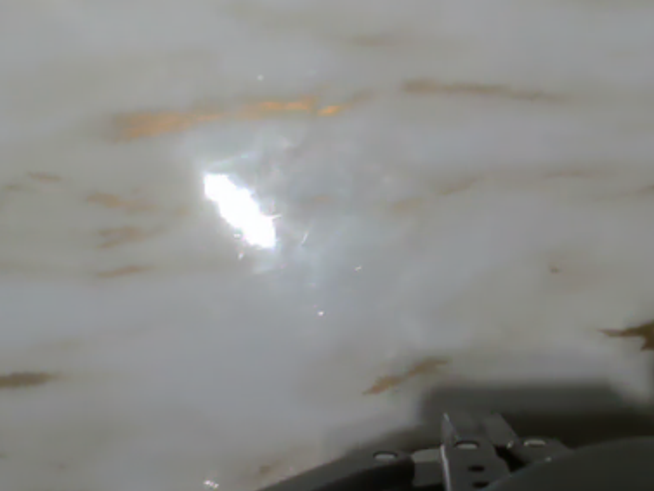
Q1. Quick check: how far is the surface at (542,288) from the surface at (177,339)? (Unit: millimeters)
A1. 190 mm

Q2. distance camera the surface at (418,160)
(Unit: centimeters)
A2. 40.7 cm

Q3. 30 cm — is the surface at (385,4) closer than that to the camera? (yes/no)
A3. No

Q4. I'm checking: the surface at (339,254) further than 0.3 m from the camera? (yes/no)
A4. Yes

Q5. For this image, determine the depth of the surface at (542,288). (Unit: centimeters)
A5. 40.4 cm

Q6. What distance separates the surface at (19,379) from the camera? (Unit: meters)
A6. 0.406 m

